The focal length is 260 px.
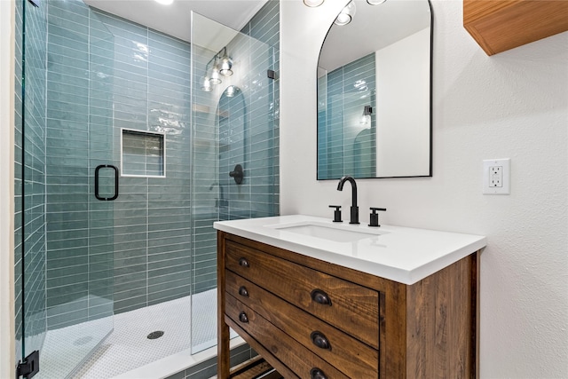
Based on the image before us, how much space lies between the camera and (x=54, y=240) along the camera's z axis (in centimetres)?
176

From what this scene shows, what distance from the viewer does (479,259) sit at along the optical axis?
0.92 m

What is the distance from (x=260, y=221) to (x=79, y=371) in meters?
1.32

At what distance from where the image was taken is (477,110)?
36.3 inches

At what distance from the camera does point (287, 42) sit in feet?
6.02

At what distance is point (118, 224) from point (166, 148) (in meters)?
0.76

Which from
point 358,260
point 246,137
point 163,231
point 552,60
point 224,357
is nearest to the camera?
point 358,260

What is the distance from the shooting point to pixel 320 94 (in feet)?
5.12

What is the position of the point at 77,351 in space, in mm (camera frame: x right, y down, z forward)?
(-1239, 970, 1551)

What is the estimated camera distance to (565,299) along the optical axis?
2.47ft

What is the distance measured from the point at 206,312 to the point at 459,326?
1.45 meters

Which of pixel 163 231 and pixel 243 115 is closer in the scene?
pixel 243 115

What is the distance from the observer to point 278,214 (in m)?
1.88

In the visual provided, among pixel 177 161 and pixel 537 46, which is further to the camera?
pixel 177 161

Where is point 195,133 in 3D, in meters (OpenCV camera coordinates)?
(-0.63, -0.40, 1.83)

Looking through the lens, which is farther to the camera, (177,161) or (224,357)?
(177,161)

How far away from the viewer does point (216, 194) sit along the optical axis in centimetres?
188

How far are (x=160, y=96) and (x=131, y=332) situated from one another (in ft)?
6.34

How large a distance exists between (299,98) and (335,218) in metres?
0.87

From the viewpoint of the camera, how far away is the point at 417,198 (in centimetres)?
110

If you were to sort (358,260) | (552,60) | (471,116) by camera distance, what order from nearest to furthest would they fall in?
(358,260), (552,60), (471,116)

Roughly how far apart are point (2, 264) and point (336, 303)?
1132 mm

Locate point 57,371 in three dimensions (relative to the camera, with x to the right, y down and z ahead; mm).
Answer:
(-1213, 974, 1382)
